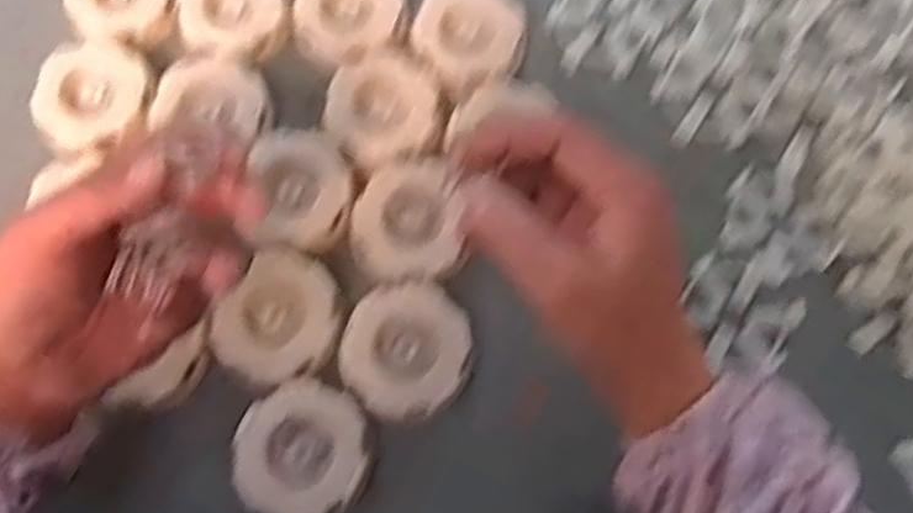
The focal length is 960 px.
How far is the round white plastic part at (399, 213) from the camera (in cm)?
48.1
